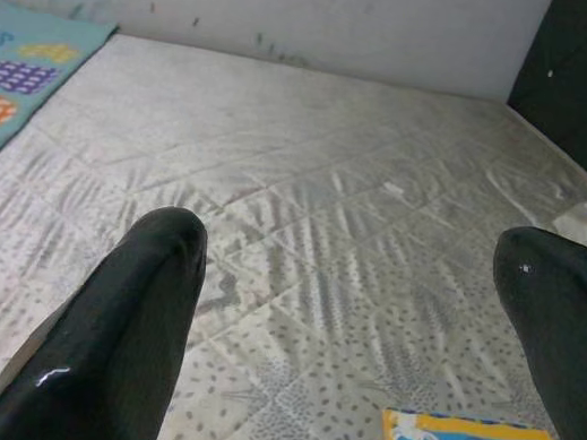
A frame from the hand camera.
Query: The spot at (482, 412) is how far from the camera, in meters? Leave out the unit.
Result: 0.501
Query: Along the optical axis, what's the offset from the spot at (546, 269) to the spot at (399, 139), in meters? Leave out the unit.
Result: 1.006
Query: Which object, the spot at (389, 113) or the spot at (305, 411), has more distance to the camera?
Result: spot at (389, 113)
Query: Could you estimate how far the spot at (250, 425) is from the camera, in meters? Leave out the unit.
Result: 0.445
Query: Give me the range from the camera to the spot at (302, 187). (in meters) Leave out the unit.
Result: 0.818
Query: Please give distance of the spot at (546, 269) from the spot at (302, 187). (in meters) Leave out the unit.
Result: 0.743
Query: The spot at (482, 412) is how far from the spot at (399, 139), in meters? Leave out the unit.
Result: 0.715
